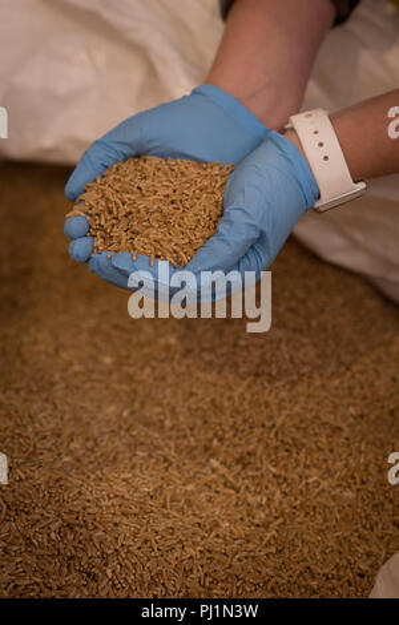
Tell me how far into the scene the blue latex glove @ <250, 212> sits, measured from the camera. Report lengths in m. 0.618 metres
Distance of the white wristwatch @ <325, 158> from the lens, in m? 0.649 metres
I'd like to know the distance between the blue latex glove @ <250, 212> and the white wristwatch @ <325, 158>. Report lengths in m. 0.085 metres
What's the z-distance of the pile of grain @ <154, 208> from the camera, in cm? 63.3 centimetres
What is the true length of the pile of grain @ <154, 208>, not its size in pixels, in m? 0.126 metres
